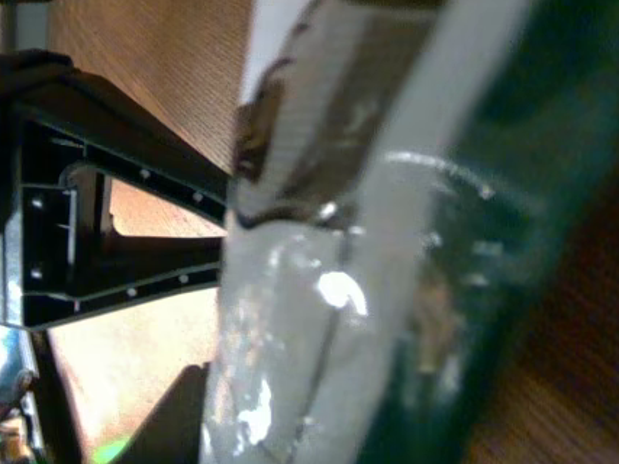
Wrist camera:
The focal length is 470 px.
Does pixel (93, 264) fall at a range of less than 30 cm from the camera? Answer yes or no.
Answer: Yes
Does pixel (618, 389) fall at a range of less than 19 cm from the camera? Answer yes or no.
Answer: Yes
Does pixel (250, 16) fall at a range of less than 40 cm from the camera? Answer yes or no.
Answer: Yes
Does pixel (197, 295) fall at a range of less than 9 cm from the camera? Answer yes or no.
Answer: No
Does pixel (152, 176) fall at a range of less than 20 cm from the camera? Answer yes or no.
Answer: Yes
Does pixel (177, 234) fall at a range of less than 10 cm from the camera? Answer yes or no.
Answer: No
